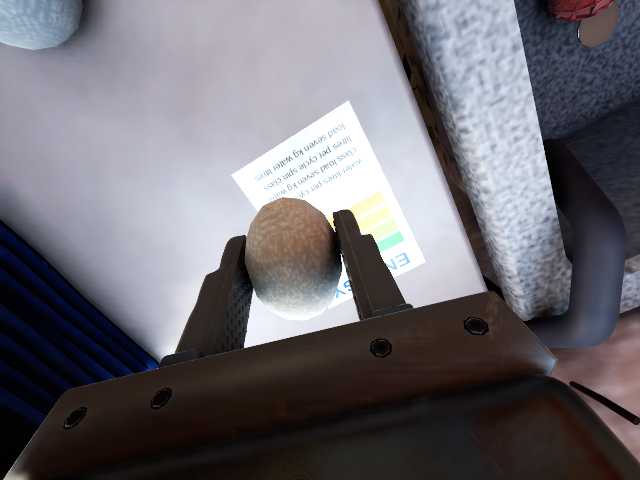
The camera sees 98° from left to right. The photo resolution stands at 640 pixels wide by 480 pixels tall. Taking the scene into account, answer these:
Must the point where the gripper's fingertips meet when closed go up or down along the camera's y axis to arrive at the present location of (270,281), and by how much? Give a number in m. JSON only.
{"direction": "down", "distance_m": 0.018}

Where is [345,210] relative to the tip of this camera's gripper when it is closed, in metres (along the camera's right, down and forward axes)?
(0.028, -0.014, -0.010)

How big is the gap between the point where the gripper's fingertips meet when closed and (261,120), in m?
0.095

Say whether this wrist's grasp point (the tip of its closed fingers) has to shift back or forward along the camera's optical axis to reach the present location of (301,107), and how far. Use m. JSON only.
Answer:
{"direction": "forward", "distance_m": 0.038}

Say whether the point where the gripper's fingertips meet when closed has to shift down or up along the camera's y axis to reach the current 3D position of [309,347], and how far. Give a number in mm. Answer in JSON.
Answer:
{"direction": "down", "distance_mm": 26}

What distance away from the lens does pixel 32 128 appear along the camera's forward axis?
7.51 inches

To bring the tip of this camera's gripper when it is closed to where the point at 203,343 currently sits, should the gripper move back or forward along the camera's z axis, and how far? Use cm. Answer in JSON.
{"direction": "back", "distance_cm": 6.4}

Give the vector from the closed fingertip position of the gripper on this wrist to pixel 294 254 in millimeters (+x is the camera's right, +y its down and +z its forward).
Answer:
(4, 7, -42)

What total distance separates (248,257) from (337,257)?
0.040 meters

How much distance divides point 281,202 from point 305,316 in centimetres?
5.3

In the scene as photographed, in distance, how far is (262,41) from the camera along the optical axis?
17.4cm

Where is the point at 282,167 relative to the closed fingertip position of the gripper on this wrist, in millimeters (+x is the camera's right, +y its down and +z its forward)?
(-13, -53, 55)

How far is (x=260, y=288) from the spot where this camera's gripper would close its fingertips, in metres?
0.041

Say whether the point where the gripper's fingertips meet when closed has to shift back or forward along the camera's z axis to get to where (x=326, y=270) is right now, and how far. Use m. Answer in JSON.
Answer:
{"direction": "back", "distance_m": 0.034}

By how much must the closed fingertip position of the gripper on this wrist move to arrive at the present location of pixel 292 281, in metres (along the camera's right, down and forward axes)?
(0.003, 0.018, -0.040)

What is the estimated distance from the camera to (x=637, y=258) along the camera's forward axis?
24.9cm

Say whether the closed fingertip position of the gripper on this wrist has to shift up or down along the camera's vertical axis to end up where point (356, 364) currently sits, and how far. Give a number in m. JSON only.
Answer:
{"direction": "down", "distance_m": 0.027}

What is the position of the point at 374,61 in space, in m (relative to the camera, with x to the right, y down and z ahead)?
(0.035, -0.116, 0.181)

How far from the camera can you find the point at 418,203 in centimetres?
22.6

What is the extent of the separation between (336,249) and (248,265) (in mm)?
40
